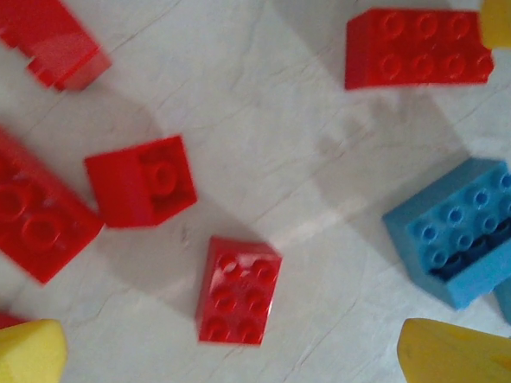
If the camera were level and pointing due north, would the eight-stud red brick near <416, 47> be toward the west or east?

east

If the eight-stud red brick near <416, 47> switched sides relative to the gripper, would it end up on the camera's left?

yes

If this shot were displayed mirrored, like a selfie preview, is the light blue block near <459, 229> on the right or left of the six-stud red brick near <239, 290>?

left

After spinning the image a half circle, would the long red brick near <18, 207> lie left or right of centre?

right

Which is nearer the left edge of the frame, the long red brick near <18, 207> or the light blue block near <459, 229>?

the long red brick

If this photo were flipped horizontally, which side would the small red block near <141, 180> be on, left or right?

right

